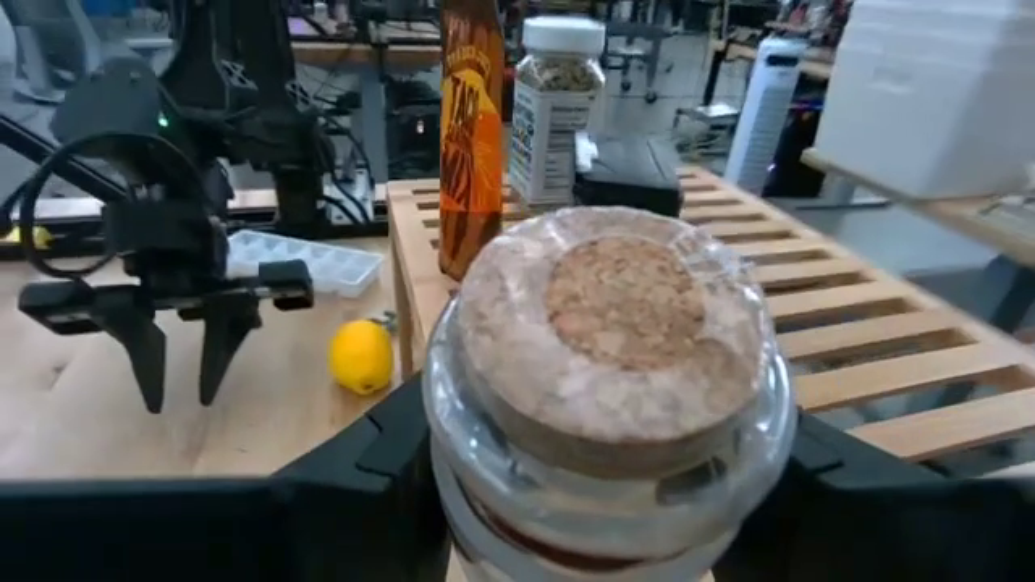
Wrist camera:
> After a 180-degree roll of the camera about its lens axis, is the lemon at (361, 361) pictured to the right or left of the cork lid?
right
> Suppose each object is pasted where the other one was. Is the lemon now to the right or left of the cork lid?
right
